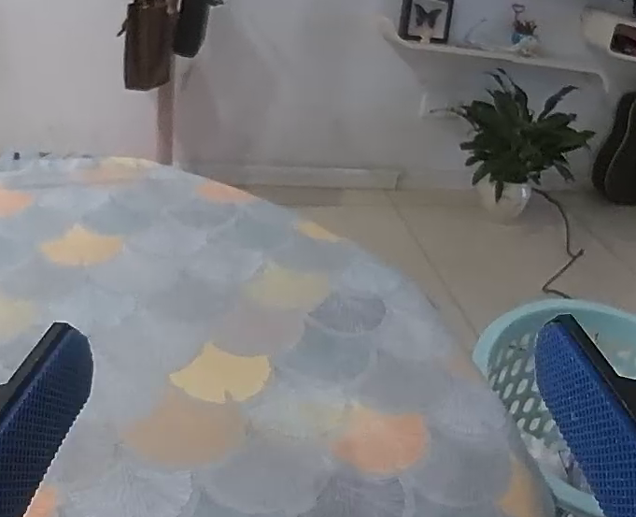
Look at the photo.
**What's farther from the viewpoint: the spot at (286, 176) or the spot at (287, 445)?**
the spot at (286, 176)

**How far away does the spot at (237, 94) sit from the point where this was shot, in meters?**
1.86 m

**Please report the distance between the lens and the spot at (269, 444). (Unit: meters)**
0.28 m

**The spot at (190, 141) and the spot at (361, 451): which of them is farther from the lens?**
the spot at (190, 141)

**depth of the spot at (628, 124)
(Unit: meters)**
2.14 m

**Quick check: how far is the spot at (286, 176) from the spot at (237, 94), in meters?**
0.35 m

